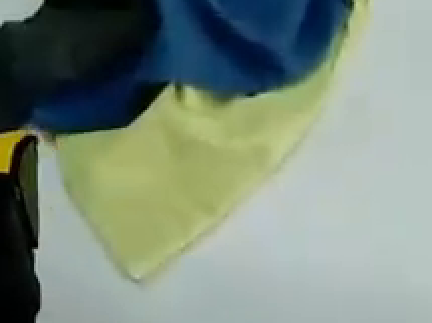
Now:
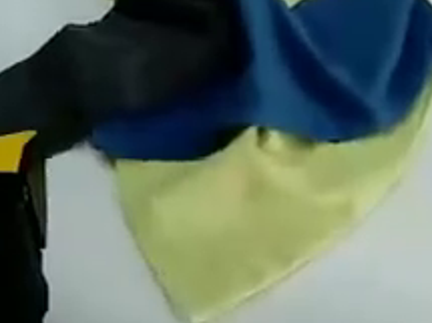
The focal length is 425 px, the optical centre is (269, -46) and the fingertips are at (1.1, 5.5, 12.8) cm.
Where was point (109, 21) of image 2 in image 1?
[41, 14]
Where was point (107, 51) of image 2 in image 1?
[40, 40]
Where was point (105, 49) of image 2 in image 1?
[39, 39]
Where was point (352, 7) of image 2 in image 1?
out of view
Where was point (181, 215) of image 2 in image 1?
[116, 177]
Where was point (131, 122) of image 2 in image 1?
[65, 102]
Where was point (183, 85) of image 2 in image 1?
[109, 61]
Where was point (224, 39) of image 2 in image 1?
[141, 13]
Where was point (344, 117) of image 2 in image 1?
[258, 72]
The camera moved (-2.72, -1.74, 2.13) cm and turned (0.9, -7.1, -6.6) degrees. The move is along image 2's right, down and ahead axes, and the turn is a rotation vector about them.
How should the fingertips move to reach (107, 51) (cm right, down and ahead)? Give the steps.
In image 1: (40, 40)
Lens distortion: large, but it has little effect on this depth
Corrected for the turn = (40, 40) rotated by (-0.9, 7.1, 6.6) degrees = (95, 19)
Shift in y = 19 - 51 = -32 px
Pixels from centre = 19 - (-46) = 65 px
Depth = (focal length · move down - pixels from centre · move ahead) / shift = (425 · (-1.74) - 65 · 2.13) / (-32) = (-739.5 - 138.45) / (-32) = -877.95 / (-32) = 27.4 cm
Right of the camera ≈ -11.2 cm
Down from the camera ≈ 6.7 cm
From the fingertips = (right, down, depth) - fingertips = (-11.2, 6.7, 27.4) - (1.1, 5.5, 12.8) = (-12.3, 1.2, 14.6) cm
Between the fingers? no
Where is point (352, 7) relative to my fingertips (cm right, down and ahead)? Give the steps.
In image 1: out of view, so can't triangulate
Depth by eye ≈ 29.4 cm
Right of the camera = (x - centre x) · depth / focal length = (352 - 269) · 29.4 / 425 = 5.7 cm
Down from the camera = (y - centre y) · depth / focal length = (7 - (-46)) · 29.4 / 425 = 3.7 cm
From the fingertips = (right, down, depth) - fingertips = (5.7, 3.7, 29.4) - (1.1, 5.5, 12.8) = (4.6, -1.8, 16.6) cm
Between the fingers? no
